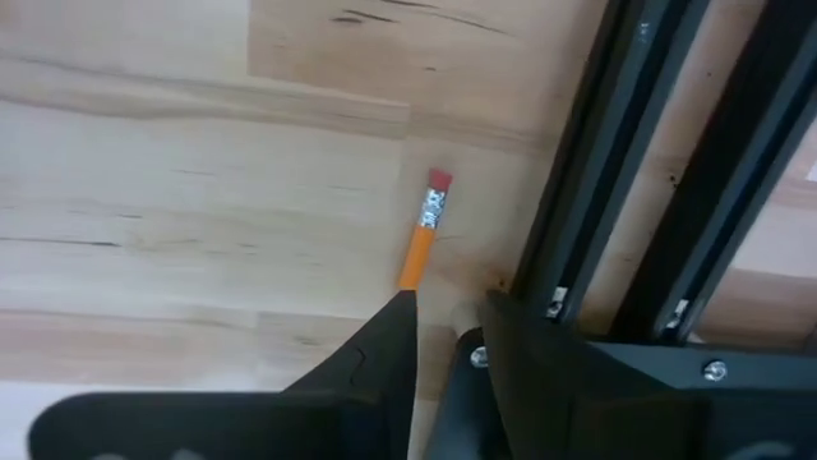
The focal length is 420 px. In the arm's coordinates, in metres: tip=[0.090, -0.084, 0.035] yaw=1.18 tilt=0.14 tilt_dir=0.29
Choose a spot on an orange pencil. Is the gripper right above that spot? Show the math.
Orange pencil: at (438, 176)
Going straight down, the gripper lands at: (428, 220)
Error right in the picture ≈ 0.003 m
Error up in the picture ≈ 0.015 m
Picture right, in the arm's axes = (cos(yaw), sin(yaw)) = (cos(1.18), sin(1.18)) = (0.381, 0.925)
Picture up, in the arm's axes = (-sin(yaw), cos(yaw)) = (-0.925, 0.381)
Move = error right × picture right + error up × picture up = 0.003 × (0.381, 0.925) + 0.015 × (-0.925, 0.381) = (-0.013, 0.008) m
New position = tip + move = (0.090, -0.084) + (-0.013, 0.008) = (0.077, -0.076) m
Length of the move = √((-0.013)² + 0.008²) = 0.015 m
Lined up (within 0.02 m)? 0.015 < 0.02, so yes
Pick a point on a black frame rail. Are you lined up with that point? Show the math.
Black frame rail: at (761, 119)
Going straight down, the gripper lands at: (428, 220)
Error right in the picture ≈ 0.110 m
Error up in the picture ≈ 0.037 m
Picture right, in the arm's axes = (cos(yaw), sin(yaw)) = (cos(1.18), sin(1.18)) = (0.381, 0.925)
Picture up, in the arm's axes = (-sin(yaw), cos(yaw)) = (-0.925, 0.381)
Move = error right × picture right + error up × picture up = 0.110 × (0.381, 0.925) + 0.037 × (-0.925, 0.381) = (0.008, 0.116) m
New position = tip + move = (0.090, -0.084) + (0.008, 0.116) = (0.098, 0.032) m
Length of the move = √(0.008² + 0.116²) = 0.116 m
Lined up (within 0.02 m)? 0.116 ≥ 0.02, so no
